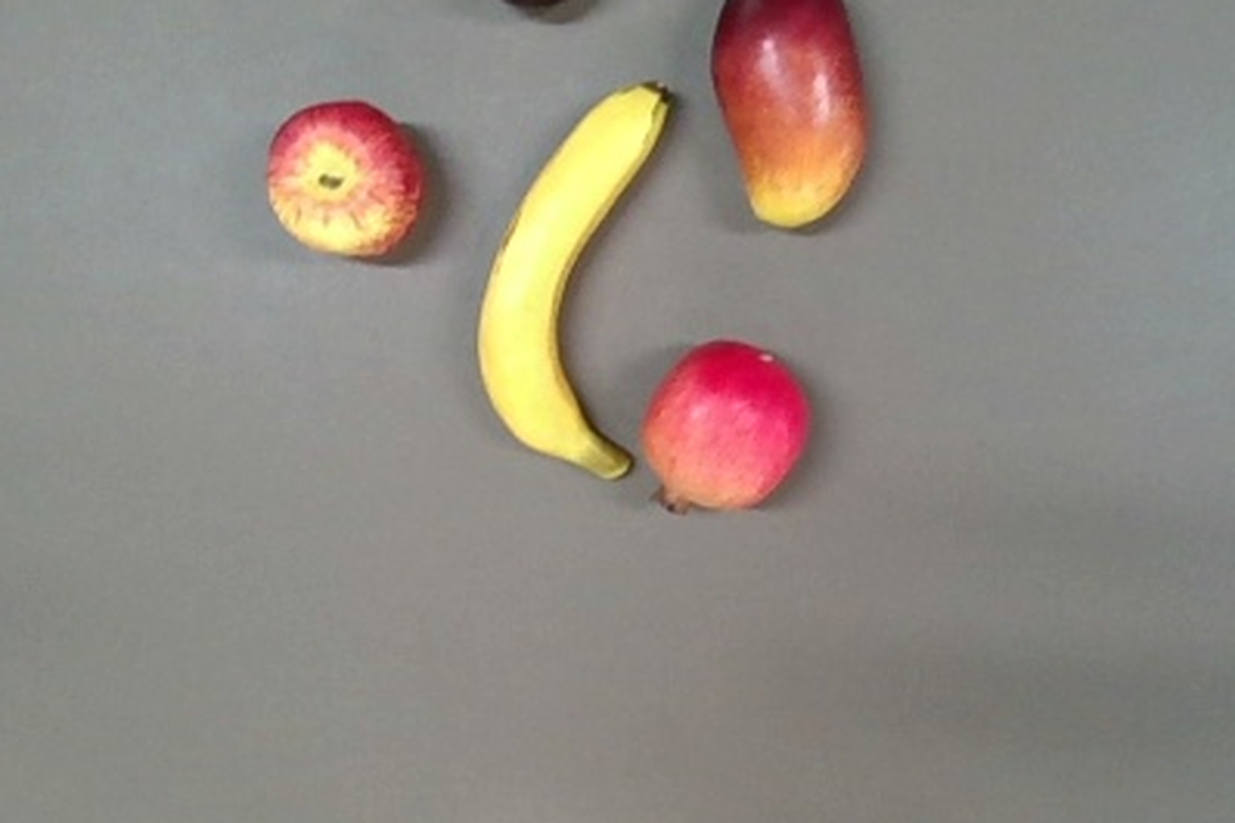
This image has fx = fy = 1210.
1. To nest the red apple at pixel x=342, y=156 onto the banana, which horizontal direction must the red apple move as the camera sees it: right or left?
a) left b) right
b
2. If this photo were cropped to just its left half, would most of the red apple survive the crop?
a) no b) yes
b
